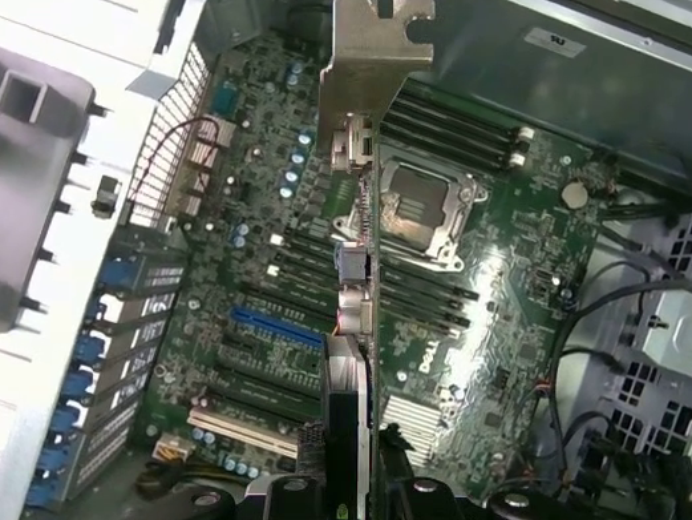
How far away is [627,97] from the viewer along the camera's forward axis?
32.2cm

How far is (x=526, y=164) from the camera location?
40.4cm

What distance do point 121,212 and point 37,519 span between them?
6.69 inches

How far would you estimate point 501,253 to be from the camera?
40.1 cm

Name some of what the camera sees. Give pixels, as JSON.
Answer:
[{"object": "silver bracket", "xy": [373, 53]}]

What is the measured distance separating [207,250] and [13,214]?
15.6cm

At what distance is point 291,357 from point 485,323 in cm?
14.9

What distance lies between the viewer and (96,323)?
26.7cm

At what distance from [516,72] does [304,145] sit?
15.1cm

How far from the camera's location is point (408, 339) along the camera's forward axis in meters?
0.395

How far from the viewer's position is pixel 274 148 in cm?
39.1

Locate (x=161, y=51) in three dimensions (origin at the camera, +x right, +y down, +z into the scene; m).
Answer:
(-0.091, -0.103, 0.258)

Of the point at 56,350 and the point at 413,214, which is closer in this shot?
the point at 56,350

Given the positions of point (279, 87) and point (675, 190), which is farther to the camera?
point (675, 190)

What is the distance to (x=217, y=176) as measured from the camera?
38.4 centimetres

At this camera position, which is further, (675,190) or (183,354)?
(675,190)

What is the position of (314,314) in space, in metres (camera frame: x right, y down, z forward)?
(-0.024, 0.041, 0.389)

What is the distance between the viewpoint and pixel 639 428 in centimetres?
37.7
